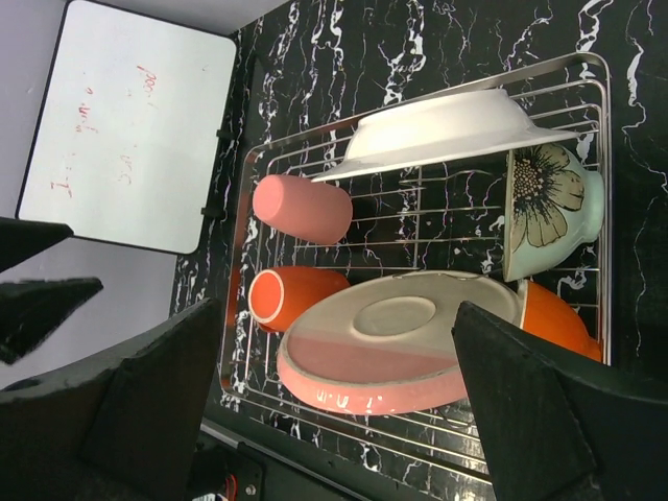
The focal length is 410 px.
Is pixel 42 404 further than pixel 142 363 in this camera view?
No

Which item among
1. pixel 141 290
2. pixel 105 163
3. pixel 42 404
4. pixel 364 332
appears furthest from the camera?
pixel 141 290

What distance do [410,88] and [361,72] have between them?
9.5 centimetres

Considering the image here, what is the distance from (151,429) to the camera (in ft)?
0.313

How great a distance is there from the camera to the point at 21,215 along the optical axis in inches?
26.06

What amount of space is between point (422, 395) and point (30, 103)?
2.641 feet

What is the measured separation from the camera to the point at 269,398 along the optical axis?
0.595m

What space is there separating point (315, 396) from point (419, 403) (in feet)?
0.225

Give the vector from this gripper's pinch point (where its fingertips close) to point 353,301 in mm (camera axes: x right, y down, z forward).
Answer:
(16, 25, 241)

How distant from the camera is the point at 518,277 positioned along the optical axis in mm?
302

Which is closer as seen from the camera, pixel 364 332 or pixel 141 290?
pixel 364 332

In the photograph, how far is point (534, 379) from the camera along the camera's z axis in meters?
0.086

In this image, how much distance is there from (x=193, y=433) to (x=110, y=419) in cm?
4.8

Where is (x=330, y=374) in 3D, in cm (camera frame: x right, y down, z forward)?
(-0.5, 8.2, 28.1)

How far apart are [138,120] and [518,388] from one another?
781 mm

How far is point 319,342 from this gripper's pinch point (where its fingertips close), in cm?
18.8

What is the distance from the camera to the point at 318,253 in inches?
22.61

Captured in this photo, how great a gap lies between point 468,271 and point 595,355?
0.168 m

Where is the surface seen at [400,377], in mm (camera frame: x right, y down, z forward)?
(39, 77, 258)

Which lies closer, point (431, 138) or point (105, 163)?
point (431, 138)

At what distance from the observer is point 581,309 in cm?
35.7

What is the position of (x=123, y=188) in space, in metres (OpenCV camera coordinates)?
(-0.370, -0.115, 0.701)

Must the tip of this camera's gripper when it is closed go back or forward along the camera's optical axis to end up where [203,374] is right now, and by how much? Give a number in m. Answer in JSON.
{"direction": "back", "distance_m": 0.020}

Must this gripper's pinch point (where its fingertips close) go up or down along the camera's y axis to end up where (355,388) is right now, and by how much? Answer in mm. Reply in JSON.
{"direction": "down", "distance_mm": 64}

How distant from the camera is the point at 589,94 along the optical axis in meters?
0.380

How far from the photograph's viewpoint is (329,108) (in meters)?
0.606

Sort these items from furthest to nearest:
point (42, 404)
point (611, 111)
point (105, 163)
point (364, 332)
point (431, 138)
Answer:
1. point (105, 163)
2. point (611, 111)
3. point (364, 332)
4. point (431, 138)
5. point (42, 404)
